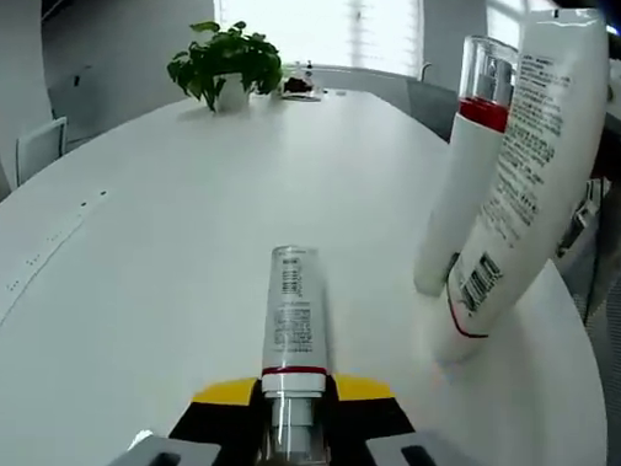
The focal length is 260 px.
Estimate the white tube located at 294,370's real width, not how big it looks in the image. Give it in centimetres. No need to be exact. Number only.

3

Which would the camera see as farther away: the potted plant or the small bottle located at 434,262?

potted plant

